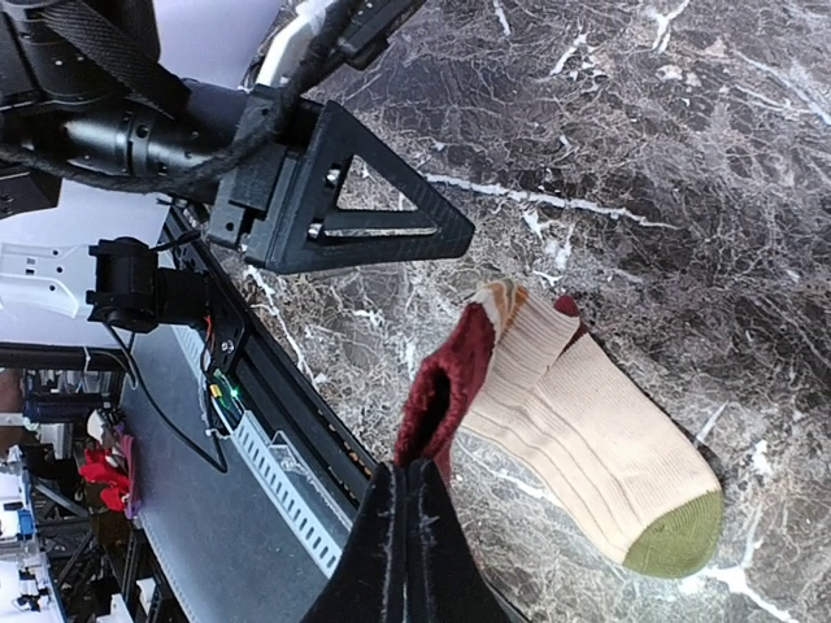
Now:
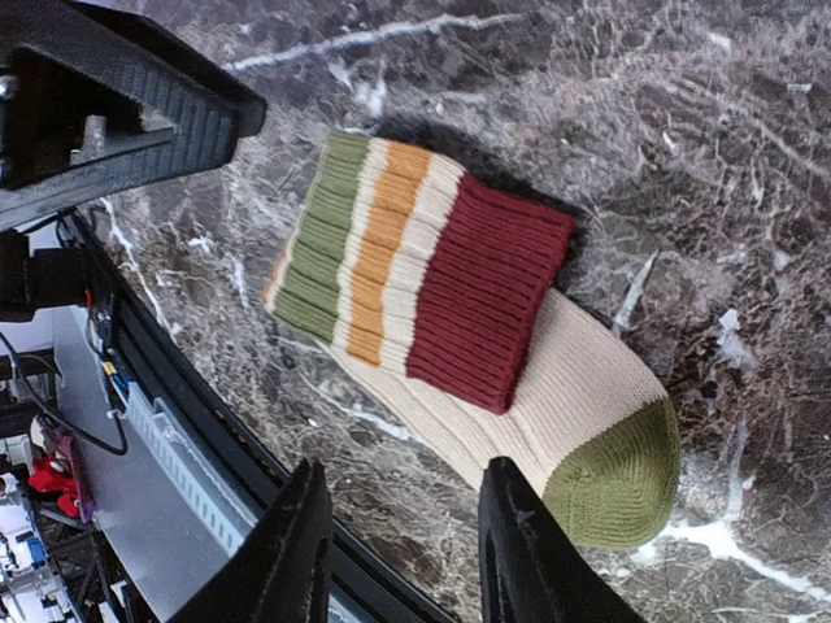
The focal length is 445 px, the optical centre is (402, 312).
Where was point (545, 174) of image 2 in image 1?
[672, 342]
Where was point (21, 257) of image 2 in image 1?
[151, 272]
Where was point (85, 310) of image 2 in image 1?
[196, 332]
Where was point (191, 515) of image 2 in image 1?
[289, 535]
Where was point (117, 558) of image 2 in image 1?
[154, 557]
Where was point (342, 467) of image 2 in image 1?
[477, 513]
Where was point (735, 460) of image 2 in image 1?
[752, 529]
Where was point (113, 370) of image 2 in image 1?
[219, 393]
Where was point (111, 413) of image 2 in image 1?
[209, 431]
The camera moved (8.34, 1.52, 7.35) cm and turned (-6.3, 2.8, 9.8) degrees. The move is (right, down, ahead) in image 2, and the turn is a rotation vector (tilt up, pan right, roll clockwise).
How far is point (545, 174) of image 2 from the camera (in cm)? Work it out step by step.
Match in image 1: (672, 342)
Lens distortion: too large to triangulate
Depth by eye ≈ 13.8 cm
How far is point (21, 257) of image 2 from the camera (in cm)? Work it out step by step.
Match in image 1: (151, 272)
Lens distortion: too large to triangulate
Depth by eye ≈ 31.3 cm
